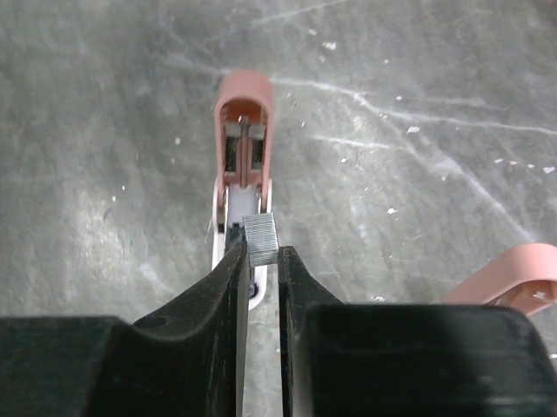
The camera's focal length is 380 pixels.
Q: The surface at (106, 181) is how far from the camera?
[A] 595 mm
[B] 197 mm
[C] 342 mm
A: B
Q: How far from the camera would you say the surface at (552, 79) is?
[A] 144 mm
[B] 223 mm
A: B
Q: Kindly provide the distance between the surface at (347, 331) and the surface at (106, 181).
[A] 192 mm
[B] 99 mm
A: A
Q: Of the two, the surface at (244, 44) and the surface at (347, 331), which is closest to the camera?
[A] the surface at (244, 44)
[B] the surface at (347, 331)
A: B
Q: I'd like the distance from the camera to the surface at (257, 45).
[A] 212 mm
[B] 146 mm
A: A
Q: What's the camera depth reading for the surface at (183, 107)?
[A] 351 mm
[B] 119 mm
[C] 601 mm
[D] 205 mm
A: D
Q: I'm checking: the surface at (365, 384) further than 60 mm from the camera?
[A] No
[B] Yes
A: A
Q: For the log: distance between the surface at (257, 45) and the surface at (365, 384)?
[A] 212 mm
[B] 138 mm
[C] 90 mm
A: A
